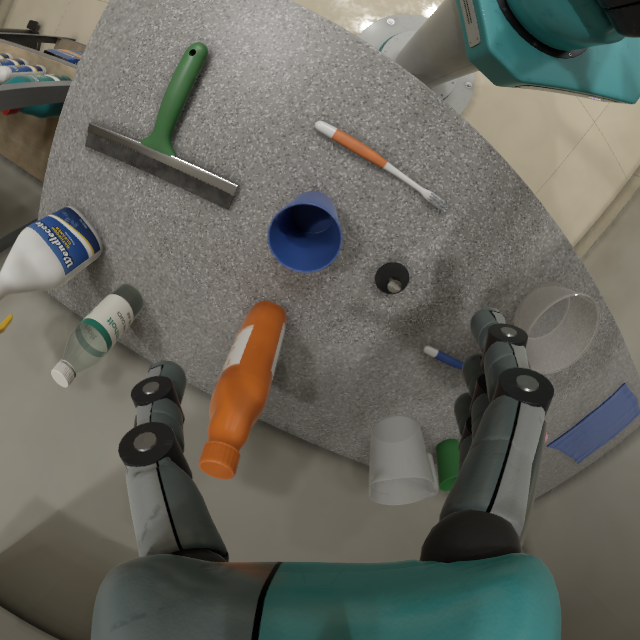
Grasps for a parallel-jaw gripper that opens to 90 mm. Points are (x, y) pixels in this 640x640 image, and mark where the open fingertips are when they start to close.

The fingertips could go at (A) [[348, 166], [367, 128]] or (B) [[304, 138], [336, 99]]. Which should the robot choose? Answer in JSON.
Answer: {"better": "A", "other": "slips"}

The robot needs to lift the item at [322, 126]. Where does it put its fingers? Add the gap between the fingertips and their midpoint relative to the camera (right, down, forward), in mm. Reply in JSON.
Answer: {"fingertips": [[363, 174], [385, 141]], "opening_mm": 50, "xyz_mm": [64, -190, 343]}

